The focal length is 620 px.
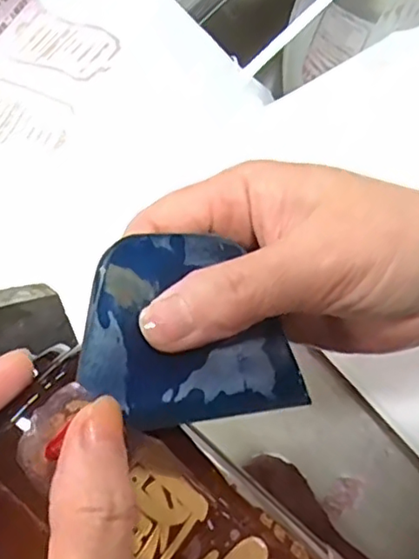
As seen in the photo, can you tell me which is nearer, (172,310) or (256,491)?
(172,310)

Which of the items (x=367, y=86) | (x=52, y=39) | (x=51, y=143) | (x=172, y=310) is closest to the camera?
(x=172, y=310)

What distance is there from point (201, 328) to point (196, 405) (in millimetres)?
25

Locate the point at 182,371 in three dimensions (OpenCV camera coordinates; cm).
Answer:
(-0.8, 2.8, 19.1)

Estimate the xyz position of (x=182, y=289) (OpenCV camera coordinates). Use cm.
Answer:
(-0.8, 0.3, 18.5)

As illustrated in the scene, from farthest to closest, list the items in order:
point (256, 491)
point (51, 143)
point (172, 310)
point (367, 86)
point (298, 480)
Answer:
point (367, 86) > point (51, 143) > point (298, 480) > point (256, 491) > point (172, 310)

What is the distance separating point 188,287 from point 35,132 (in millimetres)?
265

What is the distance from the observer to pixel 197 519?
0.187 m

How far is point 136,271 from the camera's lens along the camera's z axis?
19.1 centimetres

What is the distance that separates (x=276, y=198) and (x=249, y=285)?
39mm

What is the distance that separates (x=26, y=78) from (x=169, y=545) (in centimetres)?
35.0

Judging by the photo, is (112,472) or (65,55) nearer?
(112,472)

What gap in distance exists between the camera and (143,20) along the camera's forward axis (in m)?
0.450

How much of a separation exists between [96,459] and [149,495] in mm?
30

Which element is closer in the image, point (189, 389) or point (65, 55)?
point (189, 389)

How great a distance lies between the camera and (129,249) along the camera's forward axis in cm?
19.2

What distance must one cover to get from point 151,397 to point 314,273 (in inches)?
2.43

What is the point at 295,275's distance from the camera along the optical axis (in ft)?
0.619

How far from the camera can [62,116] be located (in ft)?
1.336

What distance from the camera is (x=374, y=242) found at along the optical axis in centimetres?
19.7

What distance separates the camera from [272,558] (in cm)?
19.2

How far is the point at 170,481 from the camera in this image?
0.188 m

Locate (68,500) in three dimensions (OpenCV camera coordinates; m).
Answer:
(-0.036, 0.056, 0.157)
